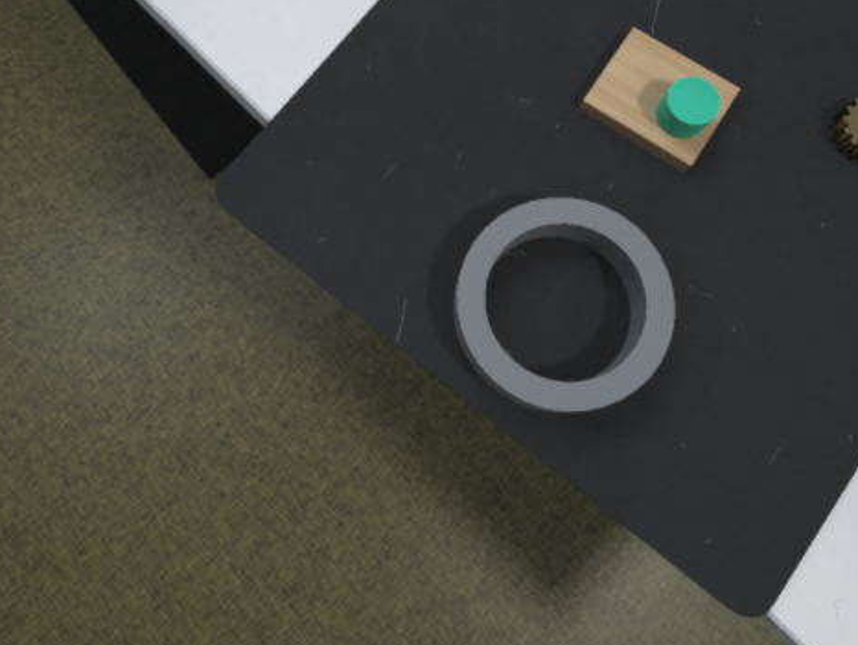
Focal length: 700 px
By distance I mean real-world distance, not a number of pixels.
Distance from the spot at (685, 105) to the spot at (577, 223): 0.083 m
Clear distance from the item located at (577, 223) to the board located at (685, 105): 0.049 m
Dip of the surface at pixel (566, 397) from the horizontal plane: 0 degrees
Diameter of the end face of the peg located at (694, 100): 0.026 m
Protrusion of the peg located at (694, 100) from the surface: 0.017 m
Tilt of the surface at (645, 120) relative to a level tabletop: 1 degree
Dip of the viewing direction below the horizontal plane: 81 degrees
